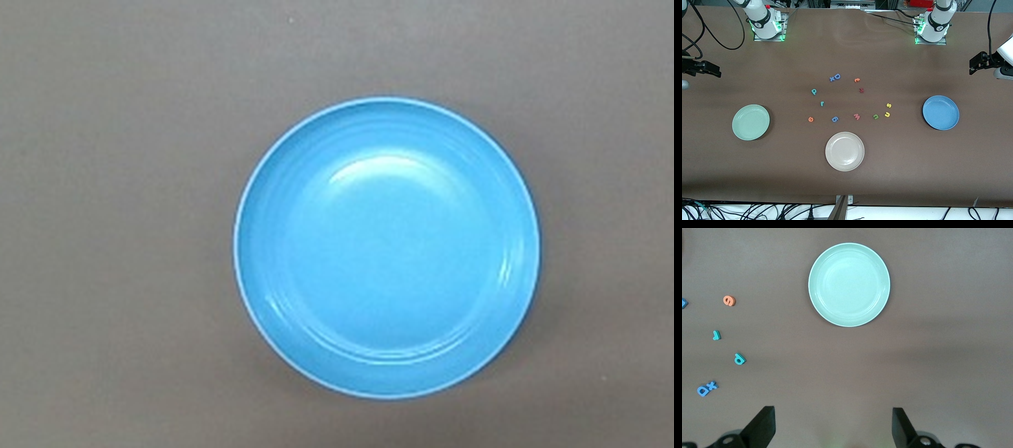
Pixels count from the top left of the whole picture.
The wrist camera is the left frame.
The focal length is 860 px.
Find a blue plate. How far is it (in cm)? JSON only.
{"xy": [272, 303], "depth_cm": 56.7}
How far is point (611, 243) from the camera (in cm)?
57.7
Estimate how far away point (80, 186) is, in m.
0.575
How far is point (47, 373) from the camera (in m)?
0.594
